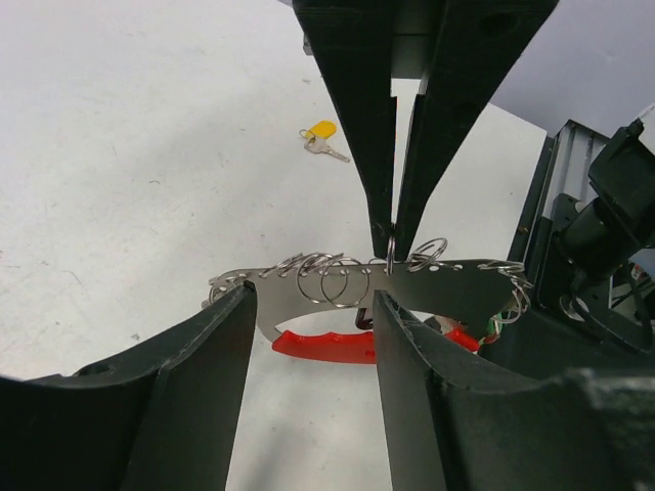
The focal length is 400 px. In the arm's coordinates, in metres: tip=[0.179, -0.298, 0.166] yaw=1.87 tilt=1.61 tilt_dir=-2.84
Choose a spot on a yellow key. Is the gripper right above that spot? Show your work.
Yellow key: at (325, 128)
Spot straight below the gripper: (267, 425)
Offset right in the picture: about 0.031 m
Offset up in the picture: about 0.335 m
Picture right, in the arm's axes = (cos(yaw), sin(yaw)) = (cos(1.87), sin(1.87)) = (-0.295, 0.956)
Picture up, in the arm's axes = (-sin(yaw), cos(yaw)) = (-0.956, -0.295)
Move = offset right * picture right + offset up * picture up = 0.031 * (-0.295, 0.956) + 0.335 * (-0.956, -0.295) = (-0.329, -0.069) m
Target = tip + move = (0.179, -0.298) + (-0.329, -0.069) = (-0.150, -0.367) m
Length of the move = sqrt((-0.329)^2 + (-0.069)^2) = 0.336 m
Lined up (within 0.02 m)? 0.336 >= 0.02, so no
